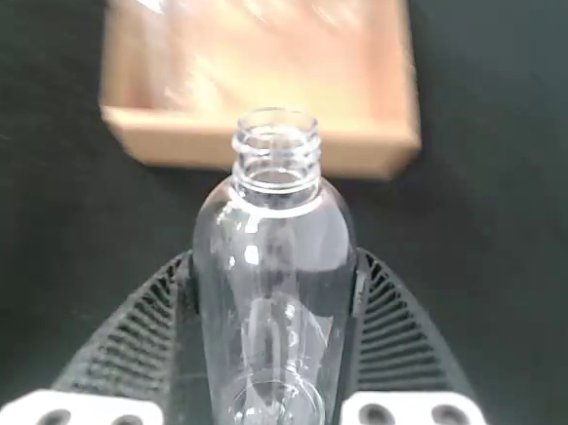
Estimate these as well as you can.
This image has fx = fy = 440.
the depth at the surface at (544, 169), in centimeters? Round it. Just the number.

29

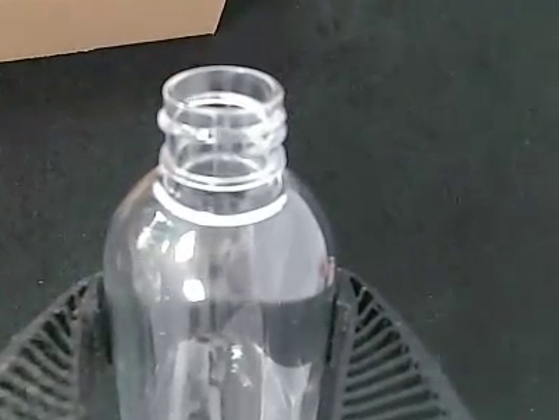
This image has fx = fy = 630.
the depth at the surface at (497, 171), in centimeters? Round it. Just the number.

27

